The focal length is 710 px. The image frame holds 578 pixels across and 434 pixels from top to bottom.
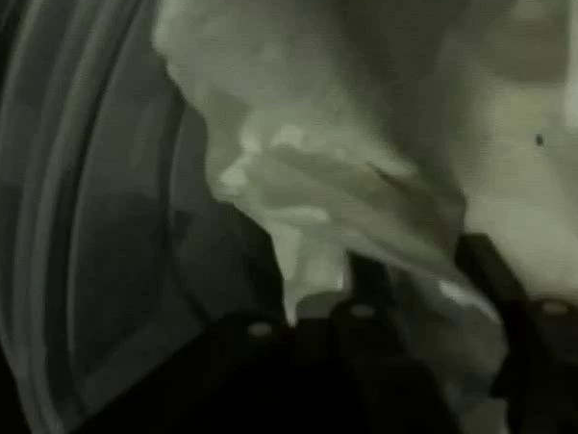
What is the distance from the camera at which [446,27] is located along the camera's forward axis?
0.161 m

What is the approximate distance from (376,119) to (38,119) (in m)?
0.097

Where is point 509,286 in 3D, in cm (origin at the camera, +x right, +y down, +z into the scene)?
(4.4, 1.4, 14.2)

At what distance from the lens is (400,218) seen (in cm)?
15.2

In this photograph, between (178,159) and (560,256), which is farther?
(178,159)

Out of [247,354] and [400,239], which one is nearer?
[247,354]

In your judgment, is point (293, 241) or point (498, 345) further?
point (293, 241)

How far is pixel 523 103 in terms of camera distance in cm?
16.4

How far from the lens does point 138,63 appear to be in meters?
0.187

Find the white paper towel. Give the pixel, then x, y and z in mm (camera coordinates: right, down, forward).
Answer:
(289, 47), at (0, -35, 146)

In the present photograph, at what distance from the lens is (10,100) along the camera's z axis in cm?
19.6

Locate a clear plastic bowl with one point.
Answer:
(16, 182)

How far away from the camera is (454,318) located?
148 mm

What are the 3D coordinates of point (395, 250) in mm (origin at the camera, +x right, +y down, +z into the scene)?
(22, 7, 147)

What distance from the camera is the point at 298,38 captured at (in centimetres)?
14.6

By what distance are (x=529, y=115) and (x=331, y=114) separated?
0.048 meters

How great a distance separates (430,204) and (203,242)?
76mm

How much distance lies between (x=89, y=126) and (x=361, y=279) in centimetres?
9.3

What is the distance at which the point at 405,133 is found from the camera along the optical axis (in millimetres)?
158
